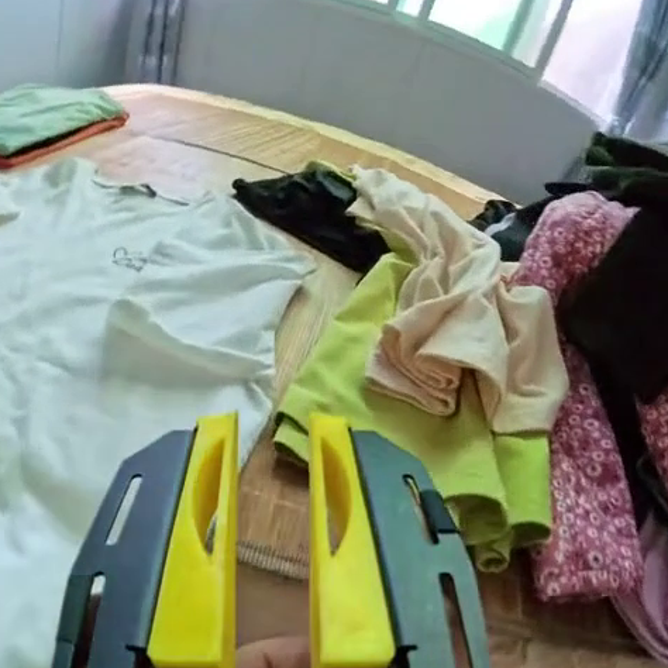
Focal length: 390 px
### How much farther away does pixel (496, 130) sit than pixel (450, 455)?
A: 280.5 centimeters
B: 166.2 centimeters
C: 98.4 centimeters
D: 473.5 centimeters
B

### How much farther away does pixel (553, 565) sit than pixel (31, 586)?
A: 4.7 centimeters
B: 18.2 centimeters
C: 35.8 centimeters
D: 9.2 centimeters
D

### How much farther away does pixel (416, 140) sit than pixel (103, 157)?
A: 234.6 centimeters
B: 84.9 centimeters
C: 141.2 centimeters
C

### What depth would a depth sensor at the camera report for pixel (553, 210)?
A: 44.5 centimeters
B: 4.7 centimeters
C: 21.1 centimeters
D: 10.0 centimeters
A

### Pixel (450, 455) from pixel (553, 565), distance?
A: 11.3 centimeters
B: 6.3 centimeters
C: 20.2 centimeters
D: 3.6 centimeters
A

